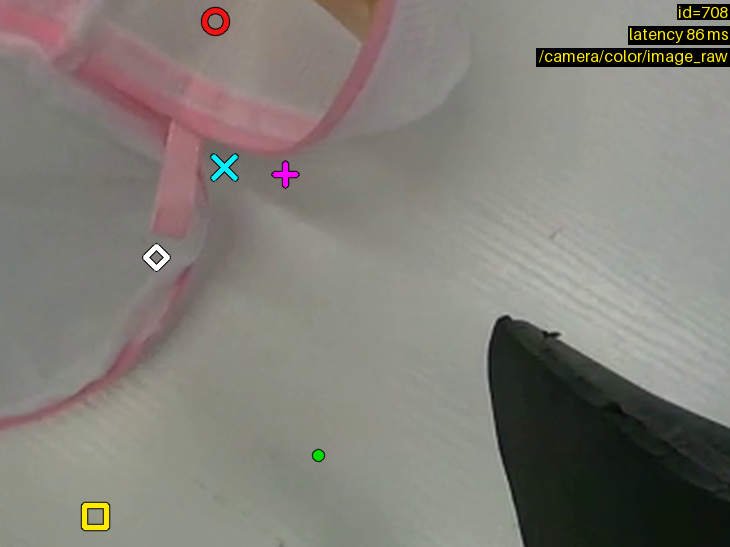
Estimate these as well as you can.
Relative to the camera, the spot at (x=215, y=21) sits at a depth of 9 in.
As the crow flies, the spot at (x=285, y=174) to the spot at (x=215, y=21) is 3 in.
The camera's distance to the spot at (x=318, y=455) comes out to 12 in.
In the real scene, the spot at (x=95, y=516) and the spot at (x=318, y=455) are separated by 3 in, point to point.
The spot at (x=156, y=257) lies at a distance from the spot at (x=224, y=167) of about 2 in.
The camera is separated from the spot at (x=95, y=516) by 12 in.
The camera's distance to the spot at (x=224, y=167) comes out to 12 in.
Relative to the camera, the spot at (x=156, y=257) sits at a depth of 11 in.
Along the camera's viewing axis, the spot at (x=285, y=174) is 12 in out.
